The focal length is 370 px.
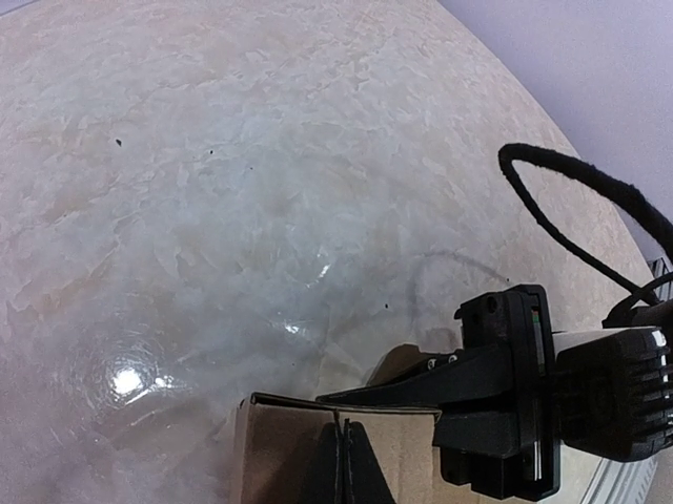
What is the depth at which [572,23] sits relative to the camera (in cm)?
42.3

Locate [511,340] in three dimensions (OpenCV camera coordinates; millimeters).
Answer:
(71, 36, 138)

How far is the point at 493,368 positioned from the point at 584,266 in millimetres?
308

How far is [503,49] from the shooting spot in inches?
21.25

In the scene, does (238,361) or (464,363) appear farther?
(238,361)

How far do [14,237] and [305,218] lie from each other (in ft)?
0.628

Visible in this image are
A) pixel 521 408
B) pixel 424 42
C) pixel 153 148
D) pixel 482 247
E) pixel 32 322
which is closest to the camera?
pixel 521 408

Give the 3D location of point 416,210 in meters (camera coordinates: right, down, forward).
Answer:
(0.062, -0.033, 0.285)

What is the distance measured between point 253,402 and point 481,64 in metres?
0.521

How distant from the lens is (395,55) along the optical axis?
0.373 m

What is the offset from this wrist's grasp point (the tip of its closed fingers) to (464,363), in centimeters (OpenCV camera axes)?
(4.8, -0.7, 4.1)

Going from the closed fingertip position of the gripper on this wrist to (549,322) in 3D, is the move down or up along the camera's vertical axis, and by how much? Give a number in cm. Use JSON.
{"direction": "up", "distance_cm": 1.9}

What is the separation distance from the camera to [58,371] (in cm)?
15.1

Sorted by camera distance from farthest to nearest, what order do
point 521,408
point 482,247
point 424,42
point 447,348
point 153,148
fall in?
point 424,42, point 482,247, point 447,348, point 153,148, point 521,408

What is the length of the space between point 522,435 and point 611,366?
6.7 cm

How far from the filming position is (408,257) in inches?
10.35

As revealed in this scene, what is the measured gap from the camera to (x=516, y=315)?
0.143m

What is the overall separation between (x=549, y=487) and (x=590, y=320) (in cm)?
26.7

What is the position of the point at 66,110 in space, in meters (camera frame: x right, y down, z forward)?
(-0.197, -0.103, 0.206)

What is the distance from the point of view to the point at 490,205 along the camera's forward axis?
1.062 feet

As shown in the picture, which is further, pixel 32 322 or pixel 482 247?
pixel 482 247

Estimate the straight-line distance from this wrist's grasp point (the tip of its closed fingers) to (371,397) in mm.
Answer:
46

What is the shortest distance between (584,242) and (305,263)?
34.2 cm

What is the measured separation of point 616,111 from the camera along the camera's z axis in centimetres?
44.2

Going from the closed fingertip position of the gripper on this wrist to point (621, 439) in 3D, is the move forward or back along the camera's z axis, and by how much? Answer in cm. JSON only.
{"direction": "back", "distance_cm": 2.9}

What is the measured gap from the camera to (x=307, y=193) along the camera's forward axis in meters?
0.252

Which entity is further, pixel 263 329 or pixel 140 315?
pixel 263 329
